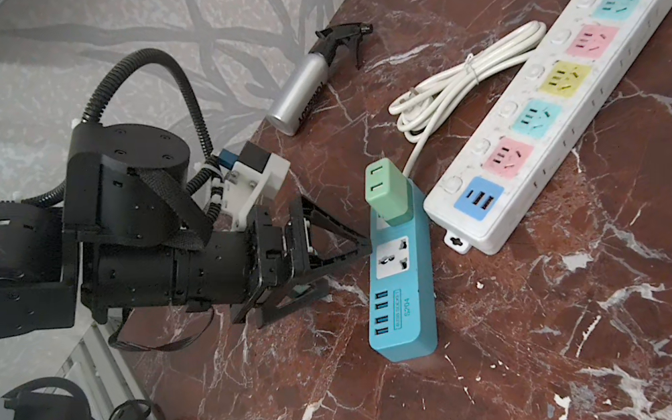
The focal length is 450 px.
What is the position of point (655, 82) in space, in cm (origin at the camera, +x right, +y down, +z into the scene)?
(27.4, -10.2, 36.8)

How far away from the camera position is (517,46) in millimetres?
452

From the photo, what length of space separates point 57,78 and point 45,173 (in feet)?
0.415

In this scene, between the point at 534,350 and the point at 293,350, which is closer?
the point at 534,350

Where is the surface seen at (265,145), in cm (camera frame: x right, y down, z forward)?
(-10.5, -9.1, 71.4)

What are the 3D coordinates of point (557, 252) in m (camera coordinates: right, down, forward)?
(0.179, 0.033, 0.349)

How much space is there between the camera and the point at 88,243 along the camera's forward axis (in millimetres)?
326

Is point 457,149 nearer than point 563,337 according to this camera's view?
No

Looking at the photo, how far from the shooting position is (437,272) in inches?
16.20

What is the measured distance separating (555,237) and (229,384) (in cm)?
36.6

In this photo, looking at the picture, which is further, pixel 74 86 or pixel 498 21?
pixel 74 86

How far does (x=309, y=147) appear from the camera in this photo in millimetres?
639

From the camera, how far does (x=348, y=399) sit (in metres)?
0.402

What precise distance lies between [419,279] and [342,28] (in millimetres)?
438

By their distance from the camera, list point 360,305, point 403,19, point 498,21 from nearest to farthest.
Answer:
point 360,305 → point 498,21 → point 403,19

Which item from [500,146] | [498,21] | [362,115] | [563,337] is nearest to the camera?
[563,337]

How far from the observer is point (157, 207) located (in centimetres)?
31.2

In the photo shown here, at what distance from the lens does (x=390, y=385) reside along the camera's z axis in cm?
38.3

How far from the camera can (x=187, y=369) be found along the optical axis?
562 mm

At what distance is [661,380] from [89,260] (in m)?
0.385

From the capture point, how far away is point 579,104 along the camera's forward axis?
0.369 metres

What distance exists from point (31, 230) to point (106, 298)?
6.2 centimetres

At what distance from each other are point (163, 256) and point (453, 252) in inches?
9.58
